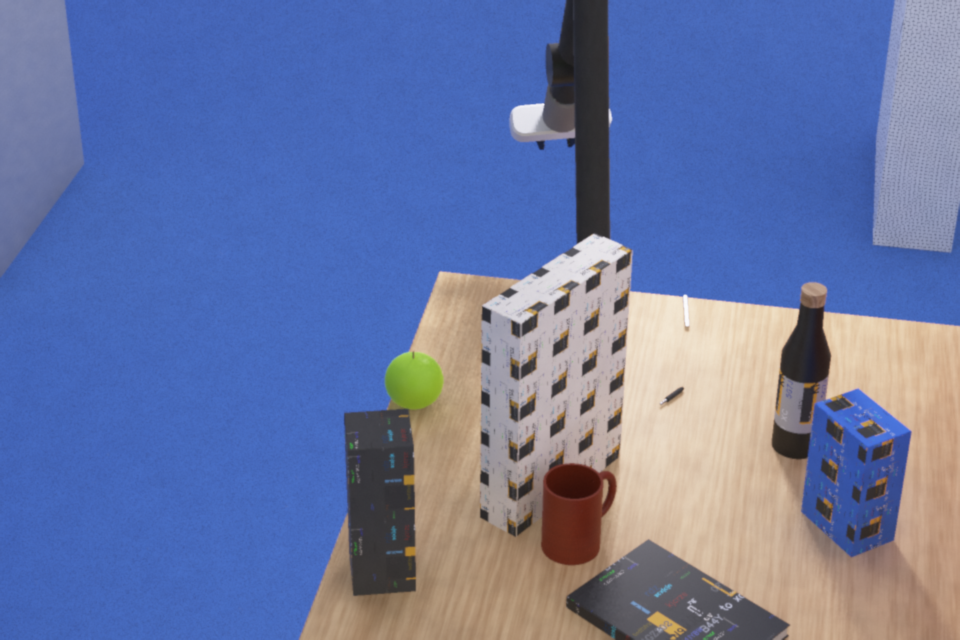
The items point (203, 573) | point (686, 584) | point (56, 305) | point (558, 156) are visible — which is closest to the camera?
point (686, 584)

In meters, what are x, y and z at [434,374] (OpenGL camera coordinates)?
(-0.057, -0.069, -2.462)

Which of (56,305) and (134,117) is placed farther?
(134,117)

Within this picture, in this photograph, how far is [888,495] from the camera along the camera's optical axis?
2233 mm

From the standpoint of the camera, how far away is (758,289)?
443.3cm

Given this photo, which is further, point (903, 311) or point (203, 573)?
point (903, 311)

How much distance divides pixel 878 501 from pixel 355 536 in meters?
0.60

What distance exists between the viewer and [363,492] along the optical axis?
2116mm

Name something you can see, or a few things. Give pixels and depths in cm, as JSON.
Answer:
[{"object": "mug", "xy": [574, 512], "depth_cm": 220.0}, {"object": "bottle", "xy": [802, 376], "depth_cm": 234.4}]

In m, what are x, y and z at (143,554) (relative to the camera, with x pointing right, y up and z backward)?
(-0.630, -0.439, -3.650)

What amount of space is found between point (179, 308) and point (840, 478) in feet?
7.83

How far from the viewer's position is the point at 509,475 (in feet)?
7.36

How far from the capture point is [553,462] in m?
2.29

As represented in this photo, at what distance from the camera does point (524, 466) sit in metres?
2.24

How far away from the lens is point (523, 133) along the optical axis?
2.71m

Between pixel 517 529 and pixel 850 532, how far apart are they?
384 millimetres

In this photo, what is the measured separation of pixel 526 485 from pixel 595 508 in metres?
0.09

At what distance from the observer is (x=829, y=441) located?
2232mm
